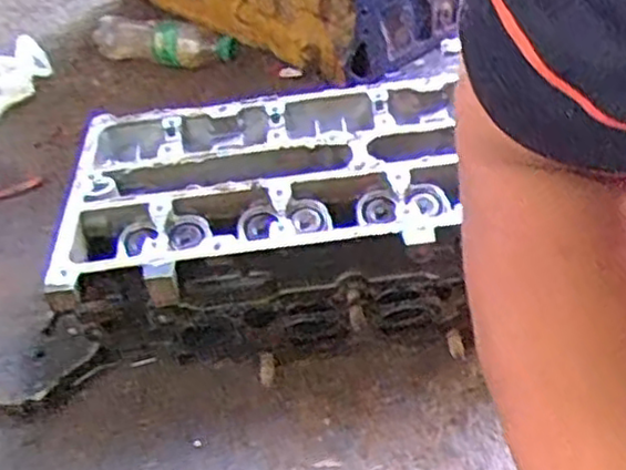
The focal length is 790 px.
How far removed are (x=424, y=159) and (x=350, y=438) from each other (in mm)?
207

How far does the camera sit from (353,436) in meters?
0.545

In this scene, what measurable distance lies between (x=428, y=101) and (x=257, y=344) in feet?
0.816

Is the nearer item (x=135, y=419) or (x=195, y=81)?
(x=135, y=419)

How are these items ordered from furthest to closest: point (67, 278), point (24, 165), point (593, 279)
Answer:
point (24, 165), point (67, 278), point (593, 279)

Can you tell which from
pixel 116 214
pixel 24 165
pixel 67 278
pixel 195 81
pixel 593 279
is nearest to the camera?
pixel 593 279

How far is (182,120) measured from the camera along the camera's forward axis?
2.189 ft

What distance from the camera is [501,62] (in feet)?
1.014

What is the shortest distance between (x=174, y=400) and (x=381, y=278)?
0.178 meters

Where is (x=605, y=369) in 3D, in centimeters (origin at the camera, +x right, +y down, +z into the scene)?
(10.9, 5.0, 28.7)

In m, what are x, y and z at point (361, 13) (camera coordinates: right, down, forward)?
(0.053, -0.241, 0.860)

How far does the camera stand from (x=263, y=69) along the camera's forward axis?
3.212 feet

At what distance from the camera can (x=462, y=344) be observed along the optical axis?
569 millimetres

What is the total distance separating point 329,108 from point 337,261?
163mm

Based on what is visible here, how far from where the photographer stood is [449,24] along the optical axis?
938 millimetres

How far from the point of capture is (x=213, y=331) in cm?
57.7

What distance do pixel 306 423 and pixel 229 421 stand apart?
55mm

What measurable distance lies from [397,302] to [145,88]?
23.12 inches

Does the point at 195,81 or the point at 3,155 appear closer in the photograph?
the point at 3,155

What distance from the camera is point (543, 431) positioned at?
0.973ft

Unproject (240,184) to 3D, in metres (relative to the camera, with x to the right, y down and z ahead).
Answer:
(-0.052, -0.037, 0.578)

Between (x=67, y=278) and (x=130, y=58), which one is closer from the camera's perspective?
(x=67, y=278)

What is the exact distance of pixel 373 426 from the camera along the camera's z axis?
55.0 cm
